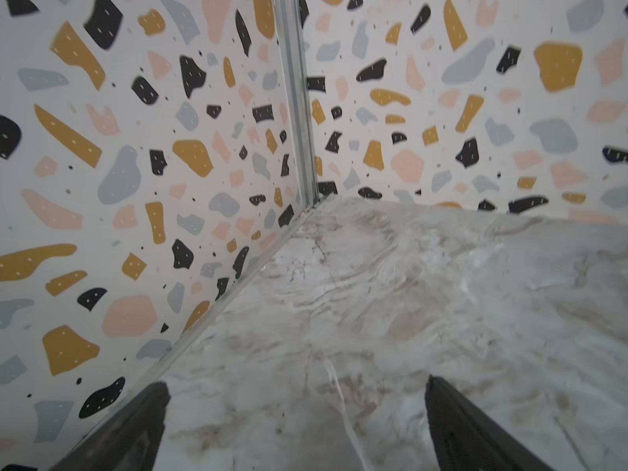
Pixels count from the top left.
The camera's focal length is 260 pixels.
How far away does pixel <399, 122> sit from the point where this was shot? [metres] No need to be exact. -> 0.47
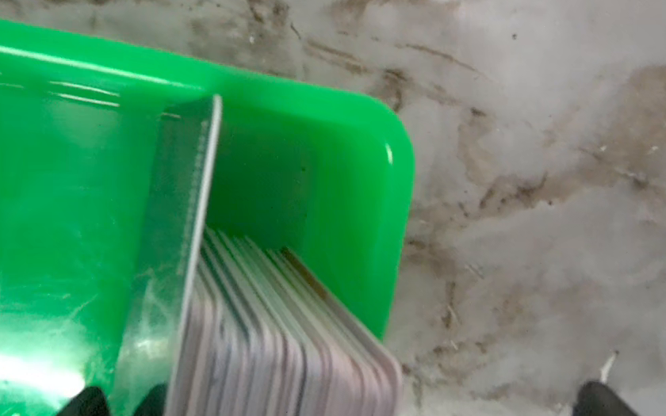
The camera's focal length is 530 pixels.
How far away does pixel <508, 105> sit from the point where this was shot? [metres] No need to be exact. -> 0.13
